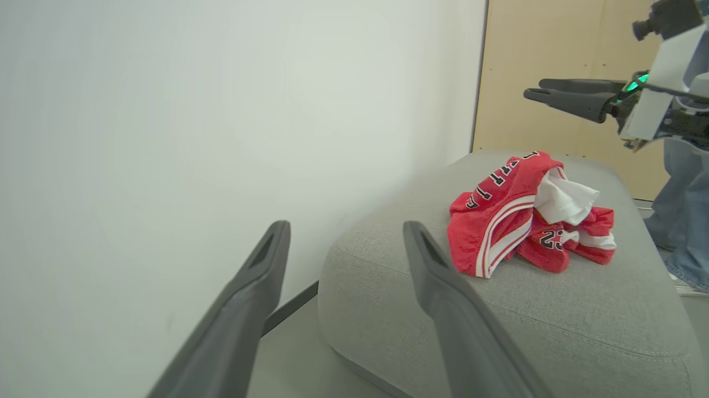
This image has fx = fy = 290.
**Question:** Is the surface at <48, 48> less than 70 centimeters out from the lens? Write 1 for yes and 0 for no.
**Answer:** 1

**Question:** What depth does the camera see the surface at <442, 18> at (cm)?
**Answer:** 127.2 centimeters.

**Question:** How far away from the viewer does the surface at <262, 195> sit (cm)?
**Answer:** 69.9 centimeters.

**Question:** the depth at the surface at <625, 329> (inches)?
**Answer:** 12.5 inches.

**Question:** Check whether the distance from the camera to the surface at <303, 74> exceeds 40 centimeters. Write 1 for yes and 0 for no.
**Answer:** 1

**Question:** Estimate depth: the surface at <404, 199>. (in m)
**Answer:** 0.694 meters.

